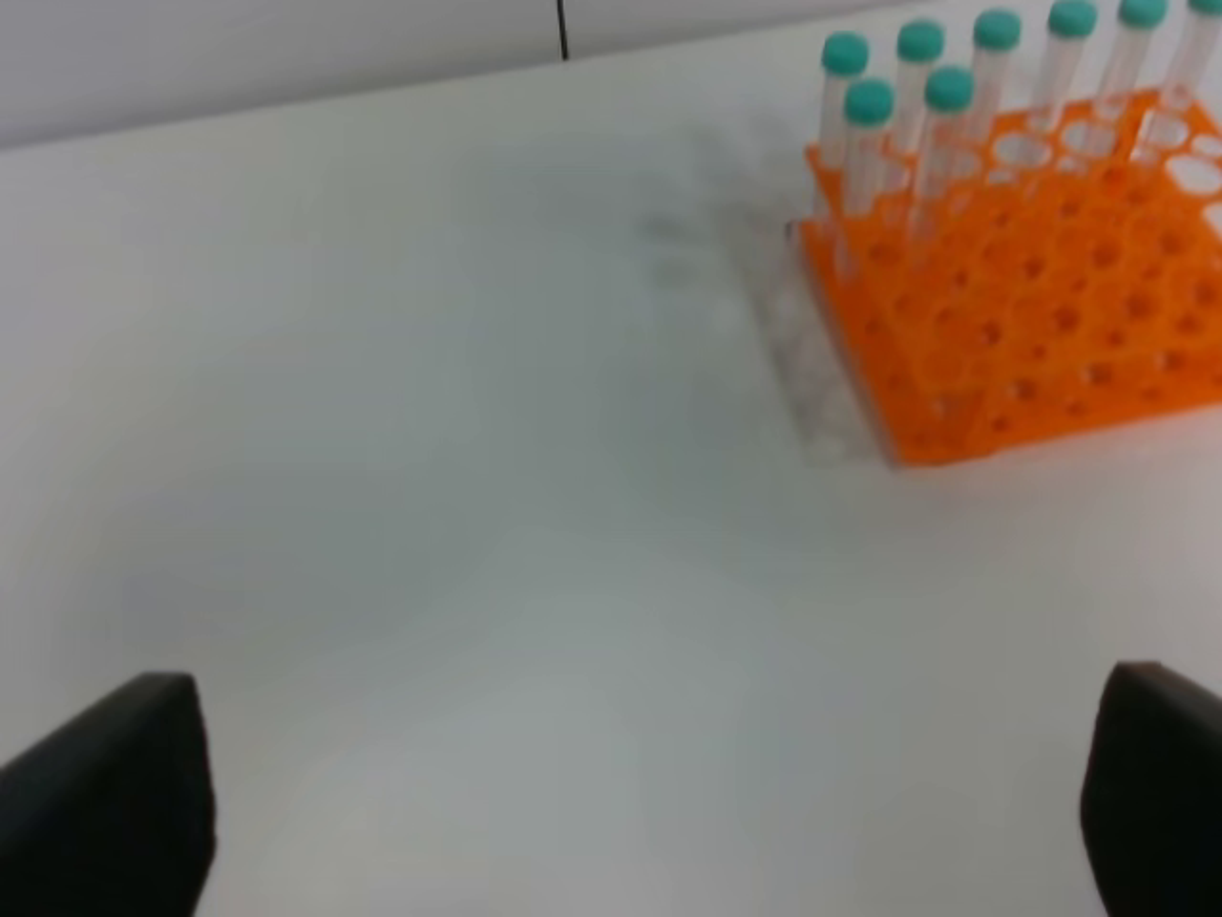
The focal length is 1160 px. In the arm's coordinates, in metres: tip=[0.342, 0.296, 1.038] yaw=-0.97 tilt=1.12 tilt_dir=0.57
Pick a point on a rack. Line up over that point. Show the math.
Rack: at (1032, 287)
Going straight down, the gripper lands: below the picture
Offset right in the picture ~ 0.180 m
Offset up in the picture ~ 0.311 m
Picture right, in the arm's axes = (cos(yaw), sin(yaw)) = (cos(-0.97), sin(-0.97)) = (0.565, -0.825)
Picture up, in the arm's axes = (-sin(yaw), cos(yaw)) = (0.825, 0.565)
Move = offset right * picture right + offset up * picture up = 0.180 * (0.565, -0.825) + 0.311 * (0.825, 0.565) = (0.358, 0.027) m
Goal = tip + move = (0.342, 0.296) + (0.358, 0.027) = (0.700, 0.323) m
Distance to move = sqrt(0.358**2 + 0.027**2) = 0.359 m
Lined up before the move (within 0.02 m)? 0.359 >= 0.02, so no
